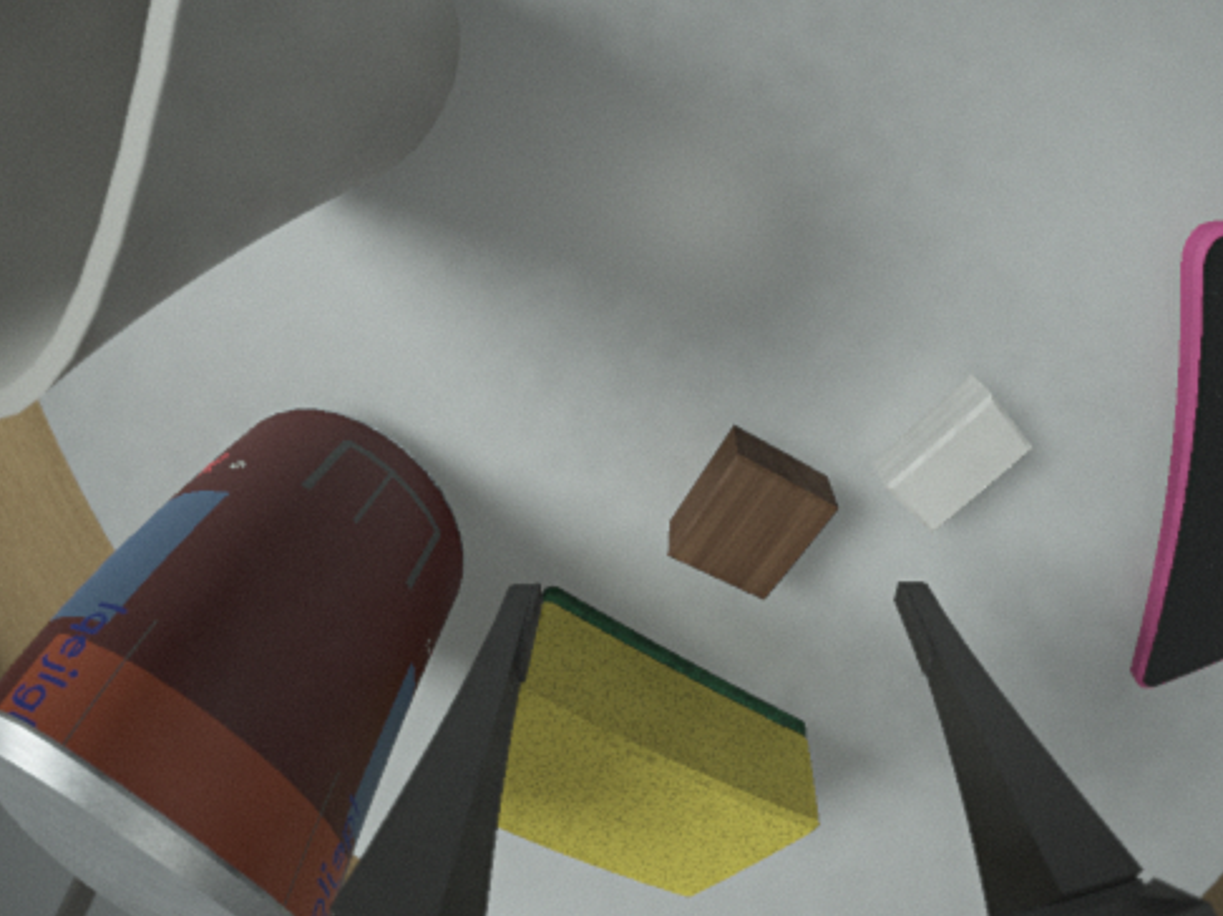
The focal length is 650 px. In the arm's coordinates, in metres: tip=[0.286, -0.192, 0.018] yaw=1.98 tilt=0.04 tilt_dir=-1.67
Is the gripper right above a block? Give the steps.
Block: pixel (751, 514)
Where the gripper would land: (718, 519)
Error right in the picture ≈ 0.007 m
Error up in the picture ≈ 0.001 m
Picture right, in the arm's axes = (cos(yaw), sin(yaw)) = (cos(1.98), sin(1.98)) = (-0.398, 0.917)
Picture up, in the arm's axes = (-sin(yaw), cos(yaw)) = (-0.917, -0.398)
Move = error right * picture right + error up * picture up = 0.007 * (-0.398, 0.917) + 0.001 * (-0.917, -0.398) = (-0.004, 0.006) m
New position = tip + move = (0.286, -0.192) + (-0.004, 0.006) = (0.282, -0.186) m
Length of the move = sqrt((-0.004)^2 + 0.006^2) = 0.007 m
Lined up (within 0.02 m)? 0.007 < 0.02, so yes
